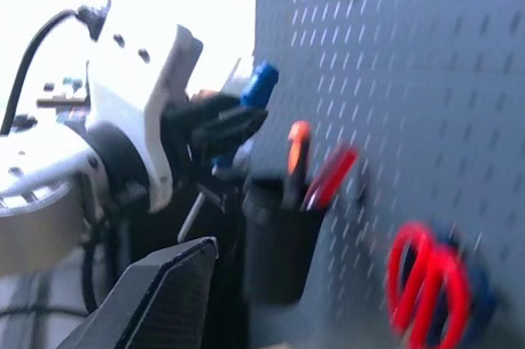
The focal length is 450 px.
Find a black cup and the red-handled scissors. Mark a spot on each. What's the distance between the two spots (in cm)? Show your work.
Black cup: pixel (281, 234), depth ≈ 41.2 cm
Red-handled scissors: pixel (438, 269), depth ≈ 29.5 cm
Difference across the image ≈ 11.7 cm
Depth difference = 41.2 − 29.5 = 11.7 cm
Total distance = √(difference across the image² + depth difference²) = √(11.7² + 11.7²) = 16.5 cm
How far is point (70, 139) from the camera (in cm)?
23.1
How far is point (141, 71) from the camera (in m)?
0.231
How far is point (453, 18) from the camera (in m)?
0.307
